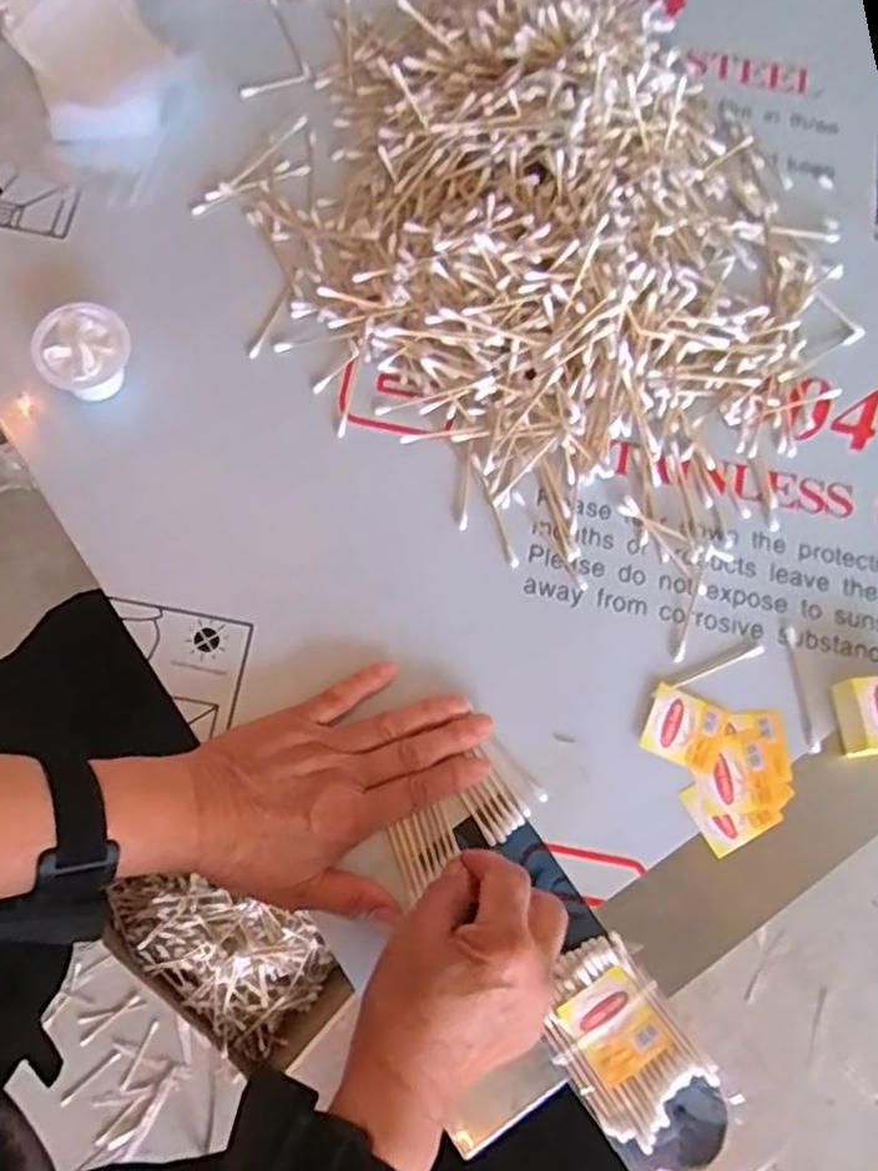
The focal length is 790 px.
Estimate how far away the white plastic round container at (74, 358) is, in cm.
46.7
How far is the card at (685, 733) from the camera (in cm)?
43.9
